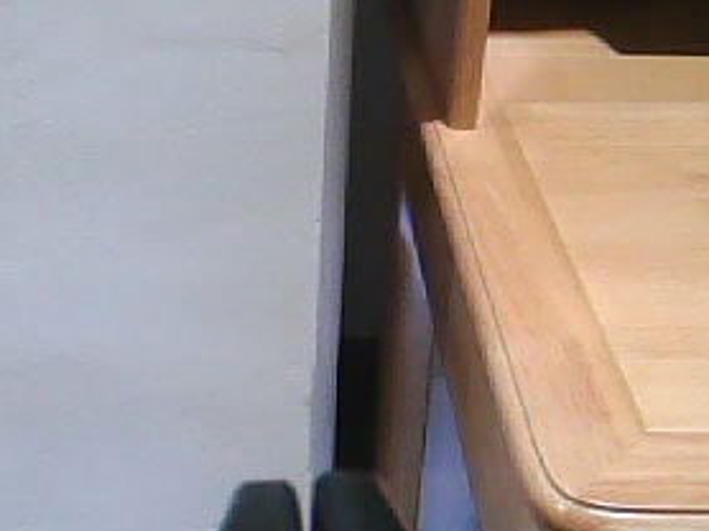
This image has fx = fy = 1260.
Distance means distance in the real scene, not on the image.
distance from point (411, 70) to point (110, 157) is roughly 0.205 metres
The camera sees point (411, 70) at a depth of 0.724 metres.
Measured from the camera, point (110, 157) is 0.596 metres away.
The range from the camera to point (567, 394) is 0.475 metres.
Judging by eye, point (633, 256) is 0.565 metres from the camera.
The camera sees point (248, 95) at a depth of 0.652 metres.
The distance from the camera to point (541, 292) is 0.537 metres.
